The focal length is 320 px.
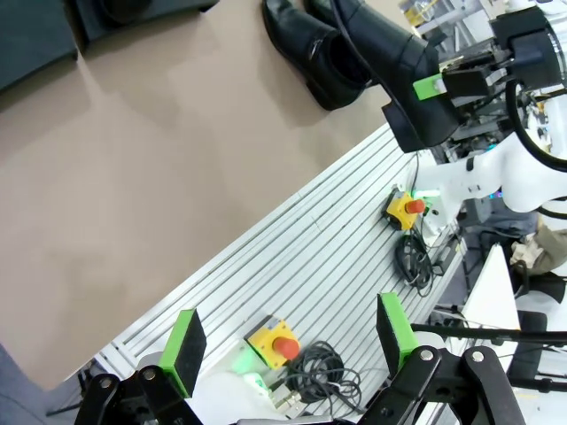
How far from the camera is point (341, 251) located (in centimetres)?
75.9

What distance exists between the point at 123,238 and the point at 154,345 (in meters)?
0.240

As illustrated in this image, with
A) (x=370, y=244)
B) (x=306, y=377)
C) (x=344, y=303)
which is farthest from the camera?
(x=370, y=244)

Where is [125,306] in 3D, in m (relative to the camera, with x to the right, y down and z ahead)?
(-0.213, 0.116, 0.375)

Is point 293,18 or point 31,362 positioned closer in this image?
point 31,362

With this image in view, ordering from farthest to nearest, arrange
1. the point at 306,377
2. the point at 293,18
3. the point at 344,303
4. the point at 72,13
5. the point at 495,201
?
the point at 495,201, the point at 344,303, the point at 306,377, the point at 293,18, the point at 72,13

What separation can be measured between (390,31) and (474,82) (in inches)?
5.14

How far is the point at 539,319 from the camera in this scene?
133.1 centimetres

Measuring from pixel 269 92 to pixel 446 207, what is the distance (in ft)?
2.052

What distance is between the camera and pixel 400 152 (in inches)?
36.27

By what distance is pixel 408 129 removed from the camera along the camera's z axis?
391 millimetres

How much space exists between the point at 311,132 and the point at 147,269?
0.361 metres

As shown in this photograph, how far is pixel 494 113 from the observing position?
2.256m

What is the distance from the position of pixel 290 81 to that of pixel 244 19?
0.146m

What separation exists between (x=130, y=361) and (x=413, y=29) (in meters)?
1.131

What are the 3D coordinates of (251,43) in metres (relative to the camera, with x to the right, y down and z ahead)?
(-0.065, -0.310, 0.512)

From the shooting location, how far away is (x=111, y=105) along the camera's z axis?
0.382m

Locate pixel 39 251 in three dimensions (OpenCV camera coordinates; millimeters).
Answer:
(-312, 42, 318)

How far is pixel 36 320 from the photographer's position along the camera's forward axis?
30.5 centimetres

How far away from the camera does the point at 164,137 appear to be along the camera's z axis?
1.387ft

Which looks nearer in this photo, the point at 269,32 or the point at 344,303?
the point at 269,32

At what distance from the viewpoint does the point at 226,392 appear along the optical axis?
493 millimetres

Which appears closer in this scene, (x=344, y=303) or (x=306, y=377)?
(x=306, y=377)
